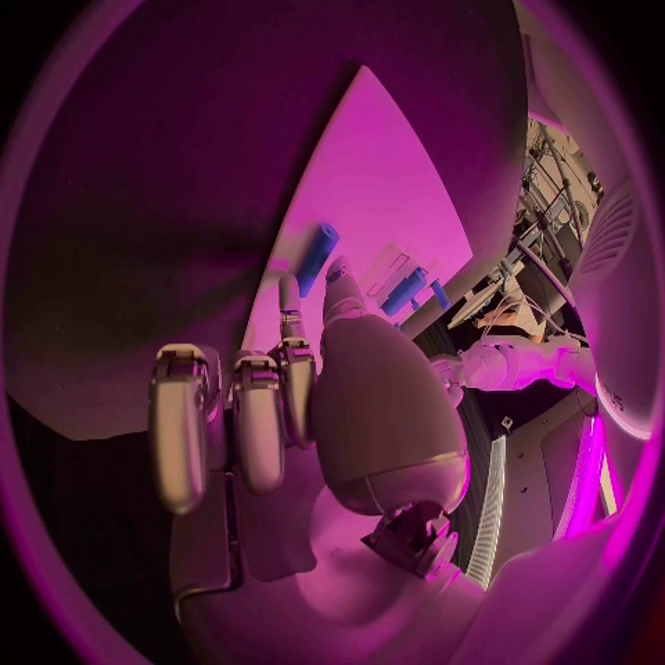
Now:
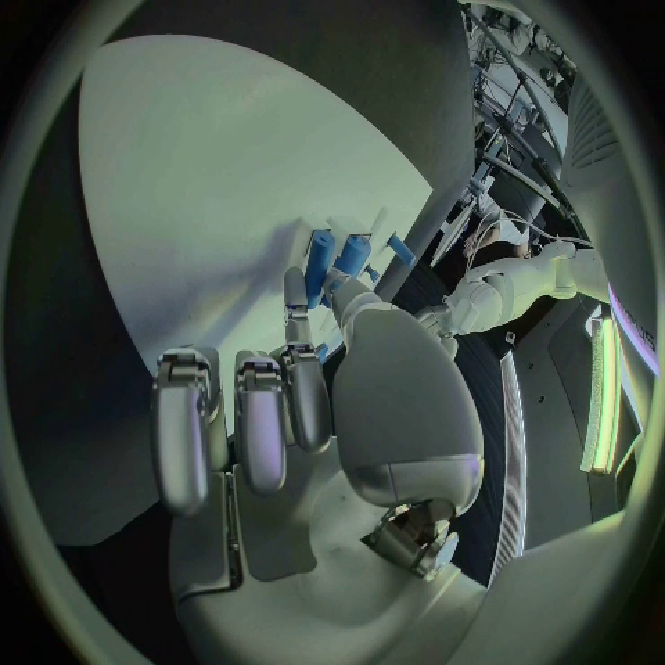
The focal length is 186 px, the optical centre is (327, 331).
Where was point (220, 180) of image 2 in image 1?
[378, 192]
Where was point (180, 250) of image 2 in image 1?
[339, 215]
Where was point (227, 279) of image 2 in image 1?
[345, 252]
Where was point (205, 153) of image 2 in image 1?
[381, 172]
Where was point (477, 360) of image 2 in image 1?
[471, 435]
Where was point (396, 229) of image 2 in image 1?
[439, 277]
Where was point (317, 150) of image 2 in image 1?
[422, 203]
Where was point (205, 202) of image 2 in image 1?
[366, 198]
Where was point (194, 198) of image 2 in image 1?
[363, 192]
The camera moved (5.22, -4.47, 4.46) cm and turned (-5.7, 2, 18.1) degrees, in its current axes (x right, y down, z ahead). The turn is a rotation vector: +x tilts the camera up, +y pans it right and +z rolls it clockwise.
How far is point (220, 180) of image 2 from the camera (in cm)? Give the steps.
In image 1: (378, 192)
Lens distortion: too large to triangulate
Depth by eye: about 6.5 cm
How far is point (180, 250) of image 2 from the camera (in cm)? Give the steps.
In image 1: (339, 215)
Lens distortion: too large to triangulate
Depth by eye: about 7.0 cm
